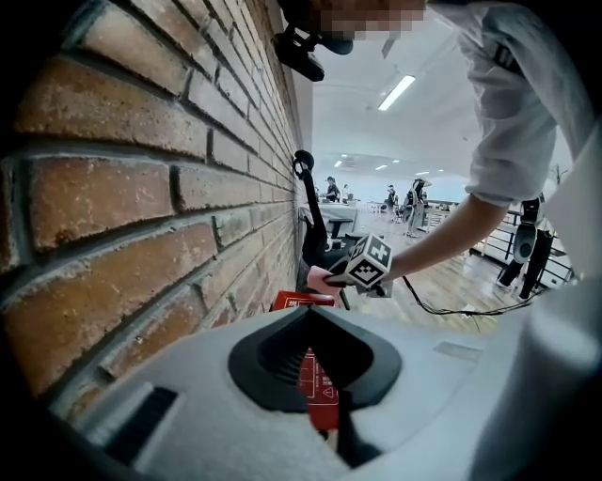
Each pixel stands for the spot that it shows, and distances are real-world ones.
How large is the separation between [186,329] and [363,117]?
13.430 ft

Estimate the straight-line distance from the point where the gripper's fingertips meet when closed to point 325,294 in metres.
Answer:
0.329

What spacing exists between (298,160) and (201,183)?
0.934 meters

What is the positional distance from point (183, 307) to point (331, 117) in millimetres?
3968

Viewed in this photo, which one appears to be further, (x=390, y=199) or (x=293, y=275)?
(x=390, y=199)

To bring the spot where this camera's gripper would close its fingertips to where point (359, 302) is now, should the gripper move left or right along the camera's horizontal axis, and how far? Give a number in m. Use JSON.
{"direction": "right", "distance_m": 0.501}

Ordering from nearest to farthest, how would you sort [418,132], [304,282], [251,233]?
[251,233] → [304,282] → [418,132]

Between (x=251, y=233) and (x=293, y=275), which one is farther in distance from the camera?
(x=293, y=275)

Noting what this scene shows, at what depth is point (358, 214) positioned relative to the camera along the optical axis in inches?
55.13

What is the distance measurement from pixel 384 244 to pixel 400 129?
417.6 cm

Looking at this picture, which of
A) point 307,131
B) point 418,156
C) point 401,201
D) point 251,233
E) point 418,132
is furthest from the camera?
point 401,201

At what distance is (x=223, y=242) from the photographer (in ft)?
0.636

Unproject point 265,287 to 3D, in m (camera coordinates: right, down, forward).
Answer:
(-0.114, 0.131, 0.391)

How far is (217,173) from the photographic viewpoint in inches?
6.61

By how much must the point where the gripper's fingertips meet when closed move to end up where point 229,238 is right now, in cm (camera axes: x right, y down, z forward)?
(-12.9, -5.9, 10.0)

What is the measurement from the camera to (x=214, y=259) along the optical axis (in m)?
0.173

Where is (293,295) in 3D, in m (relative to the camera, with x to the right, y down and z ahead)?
(-0.040, 0.178, 0.451)

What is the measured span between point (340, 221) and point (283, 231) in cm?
86.1

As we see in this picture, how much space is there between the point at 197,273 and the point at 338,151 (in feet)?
13.831

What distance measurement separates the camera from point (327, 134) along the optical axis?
3030 millimetres

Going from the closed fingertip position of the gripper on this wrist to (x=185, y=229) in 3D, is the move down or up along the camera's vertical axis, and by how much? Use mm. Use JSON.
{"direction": "up", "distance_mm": 66}

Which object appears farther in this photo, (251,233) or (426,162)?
(426,162)

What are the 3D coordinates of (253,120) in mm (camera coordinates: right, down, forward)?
(-117, -276, 253)

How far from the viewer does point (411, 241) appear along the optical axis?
2.780 metres

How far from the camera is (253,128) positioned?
260 mm

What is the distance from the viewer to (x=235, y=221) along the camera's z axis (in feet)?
0.749

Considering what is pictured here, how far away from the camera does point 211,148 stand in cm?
14.6
